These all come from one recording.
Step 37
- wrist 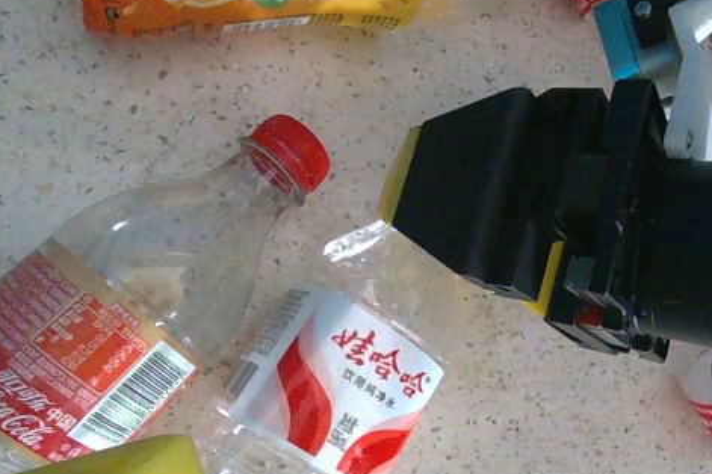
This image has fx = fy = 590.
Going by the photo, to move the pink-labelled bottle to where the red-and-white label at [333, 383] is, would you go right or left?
Right.
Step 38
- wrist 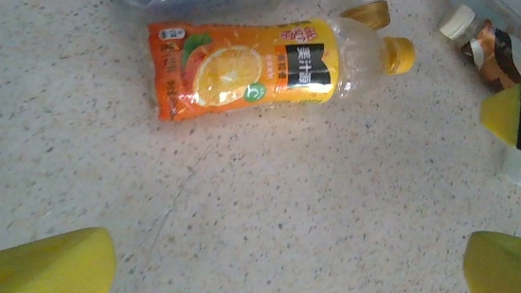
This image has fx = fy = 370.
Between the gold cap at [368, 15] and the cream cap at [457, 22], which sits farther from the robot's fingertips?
The cream cap.
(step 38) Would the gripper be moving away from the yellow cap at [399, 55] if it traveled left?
Yep.
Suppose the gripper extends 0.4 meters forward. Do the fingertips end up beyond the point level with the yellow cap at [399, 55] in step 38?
Yep.
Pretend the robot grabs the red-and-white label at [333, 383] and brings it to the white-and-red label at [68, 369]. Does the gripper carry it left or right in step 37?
Left.
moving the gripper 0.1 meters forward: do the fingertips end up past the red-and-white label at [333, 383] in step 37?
Yep.
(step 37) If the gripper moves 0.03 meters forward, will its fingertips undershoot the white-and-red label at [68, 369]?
Yep.
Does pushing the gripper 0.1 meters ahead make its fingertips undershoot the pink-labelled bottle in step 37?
Nope.
